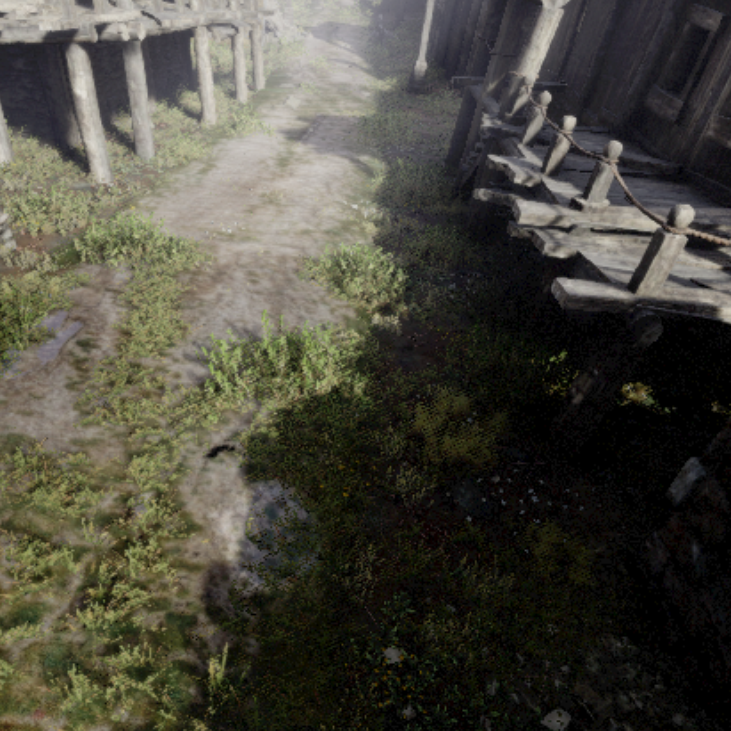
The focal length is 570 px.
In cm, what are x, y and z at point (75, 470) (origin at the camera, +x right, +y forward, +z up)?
(-260, 491, -95)

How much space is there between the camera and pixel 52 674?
328cm

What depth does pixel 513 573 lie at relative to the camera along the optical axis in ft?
15.4

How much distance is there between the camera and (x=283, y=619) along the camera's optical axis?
155 inches

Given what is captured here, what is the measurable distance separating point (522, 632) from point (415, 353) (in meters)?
4.13

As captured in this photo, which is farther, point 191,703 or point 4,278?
point 4,278

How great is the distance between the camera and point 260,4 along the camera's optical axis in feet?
100

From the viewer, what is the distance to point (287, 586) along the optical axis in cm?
419

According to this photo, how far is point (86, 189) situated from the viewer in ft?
38.1

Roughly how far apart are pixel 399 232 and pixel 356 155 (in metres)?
5.58

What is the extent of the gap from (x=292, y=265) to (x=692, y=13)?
7442 mm

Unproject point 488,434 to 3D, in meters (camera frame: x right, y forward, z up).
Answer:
(1.30, 6.14, -0.77)

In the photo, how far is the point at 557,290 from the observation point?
17.9 ft

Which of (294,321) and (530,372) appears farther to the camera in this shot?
(294,321)

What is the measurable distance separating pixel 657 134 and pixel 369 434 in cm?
778

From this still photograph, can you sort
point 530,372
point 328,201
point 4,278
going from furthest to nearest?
point 328,201 → point 4,278 → point 530,372

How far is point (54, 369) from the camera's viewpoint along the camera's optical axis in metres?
6.09

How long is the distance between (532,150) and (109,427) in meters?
7.75

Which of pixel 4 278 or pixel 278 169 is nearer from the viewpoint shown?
pixel 4 278

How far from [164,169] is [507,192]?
8.37 meters

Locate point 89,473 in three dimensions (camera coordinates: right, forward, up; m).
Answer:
(-2.47, 4.90, -0.98)

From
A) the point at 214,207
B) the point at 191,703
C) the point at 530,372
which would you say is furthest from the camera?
the point at 214,207

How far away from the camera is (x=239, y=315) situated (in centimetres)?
762
